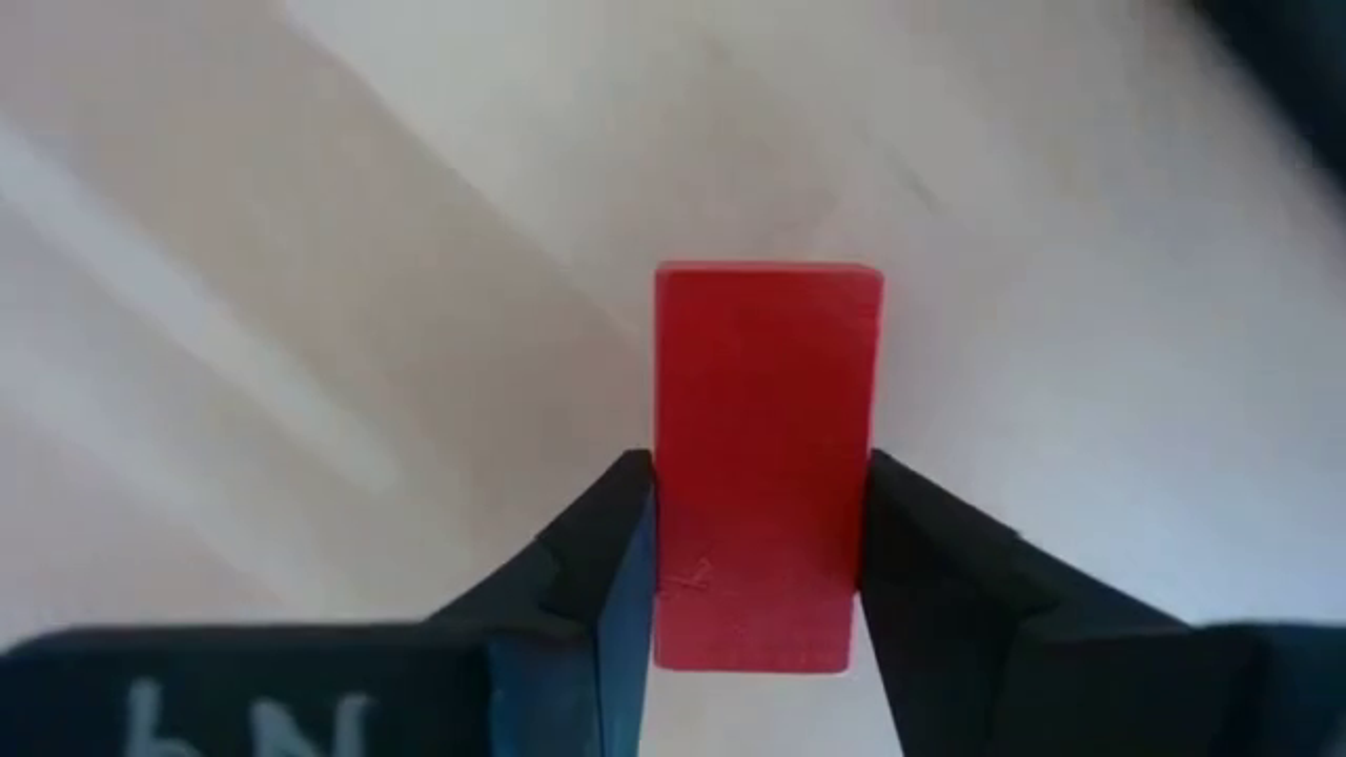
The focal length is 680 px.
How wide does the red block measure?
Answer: ~2.9cm
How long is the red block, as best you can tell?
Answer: ~5.9cm
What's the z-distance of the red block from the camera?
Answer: ~9.1cm
